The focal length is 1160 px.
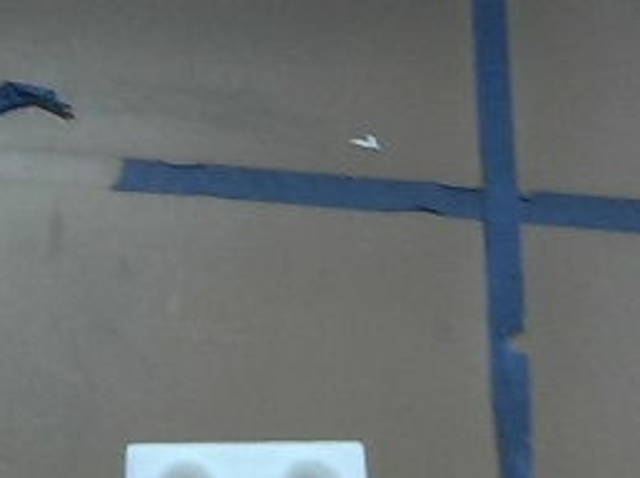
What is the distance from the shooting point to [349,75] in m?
0.335

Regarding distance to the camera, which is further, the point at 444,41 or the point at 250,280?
the point at 444,41

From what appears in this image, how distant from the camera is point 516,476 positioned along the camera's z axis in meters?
0.295

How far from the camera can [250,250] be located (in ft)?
1.020

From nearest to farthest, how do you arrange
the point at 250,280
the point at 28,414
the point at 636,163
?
1. the point at 28,414
2. the point at 250,280
3. the point at 636,163

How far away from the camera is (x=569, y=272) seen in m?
0.319

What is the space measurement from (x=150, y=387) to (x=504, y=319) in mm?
93

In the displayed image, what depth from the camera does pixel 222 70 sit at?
33.2 centimetres

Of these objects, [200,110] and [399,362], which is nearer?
[399,362]

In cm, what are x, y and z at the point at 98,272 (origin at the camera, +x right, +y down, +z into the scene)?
(-5.9, 0.9, 30.3)

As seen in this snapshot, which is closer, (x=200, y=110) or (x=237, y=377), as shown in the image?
(x=237, y=377)

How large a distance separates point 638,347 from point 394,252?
66 mm

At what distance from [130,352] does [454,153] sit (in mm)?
106

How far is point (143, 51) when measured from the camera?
331 mm

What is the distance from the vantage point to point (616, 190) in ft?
1.083

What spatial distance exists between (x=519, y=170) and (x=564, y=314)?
43mm

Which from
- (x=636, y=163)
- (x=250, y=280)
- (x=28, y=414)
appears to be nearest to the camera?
(x=28, y=414)

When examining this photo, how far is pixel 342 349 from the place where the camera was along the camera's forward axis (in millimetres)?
303

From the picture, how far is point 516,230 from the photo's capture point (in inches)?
12.66

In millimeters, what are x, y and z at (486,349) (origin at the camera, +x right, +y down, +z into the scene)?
(42, 28, 307)

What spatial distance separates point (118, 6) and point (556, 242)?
0.141 m

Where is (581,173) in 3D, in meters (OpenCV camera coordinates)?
(0.071, -0.018, 0.331)

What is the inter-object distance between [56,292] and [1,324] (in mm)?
17
